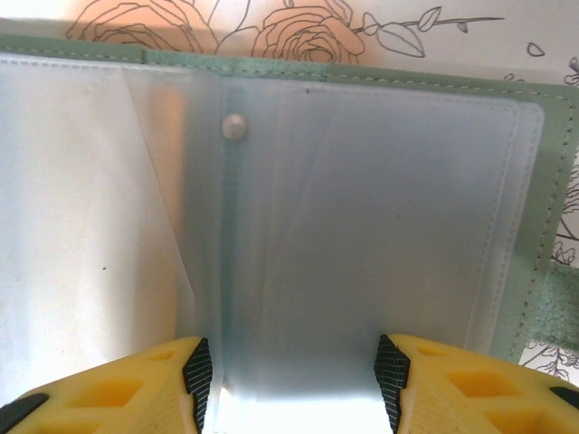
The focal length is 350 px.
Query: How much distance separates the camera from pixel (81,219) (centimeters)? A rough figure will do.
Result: Depth: 8 cm.
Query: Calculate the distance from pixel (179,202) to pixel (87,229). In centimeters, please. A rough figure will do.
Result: Estimated: 2 cm.
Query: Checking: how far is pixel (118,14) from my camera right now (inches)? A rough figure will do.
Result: It's roughly 3 in from the lens.
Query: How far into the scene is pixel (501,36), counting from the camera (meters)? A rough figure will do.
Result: 0.08 m.
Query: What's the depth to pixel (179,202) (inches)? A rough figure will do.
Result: Depth: 3 in.
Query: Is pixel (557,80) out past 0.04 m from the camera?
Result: yes
